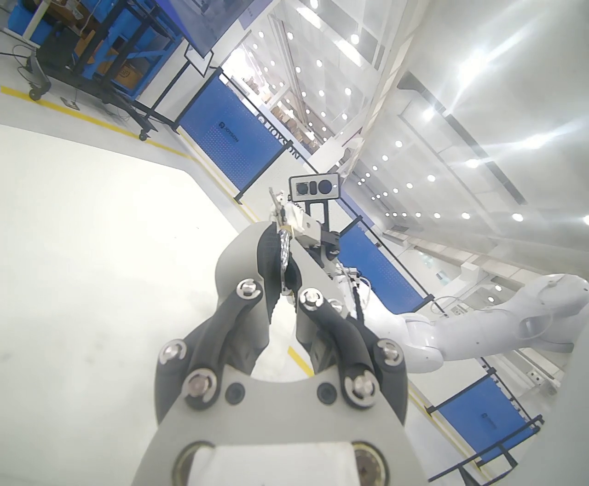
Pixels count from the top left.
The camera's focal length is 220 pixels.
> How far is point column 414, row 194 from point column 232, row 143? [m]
5.280m
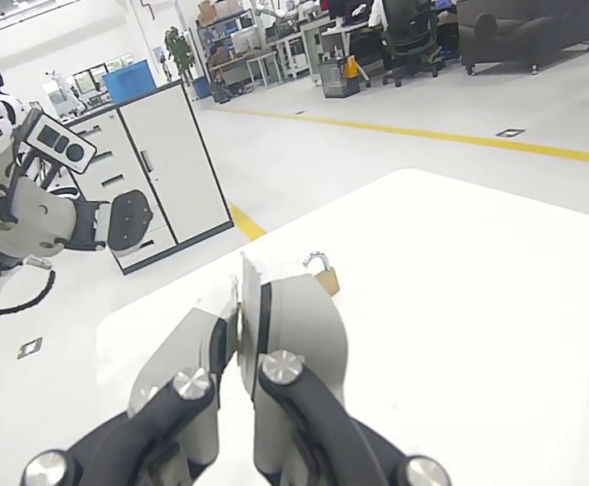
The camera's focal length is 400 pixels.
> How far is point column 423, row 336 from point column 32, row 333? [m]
2.399m
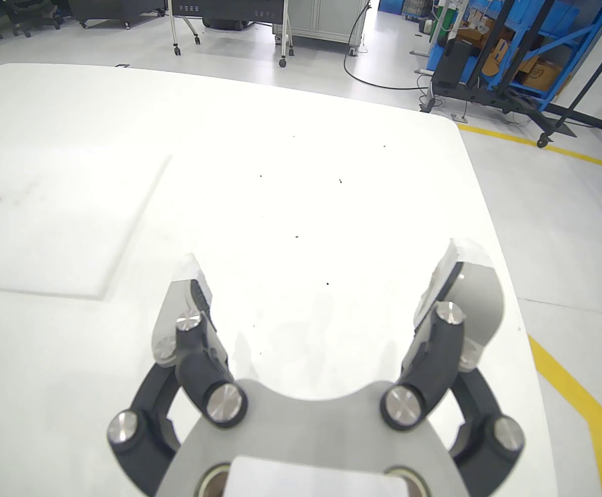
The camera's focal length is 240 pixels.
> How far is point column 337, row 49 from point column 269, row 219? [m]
3.339m
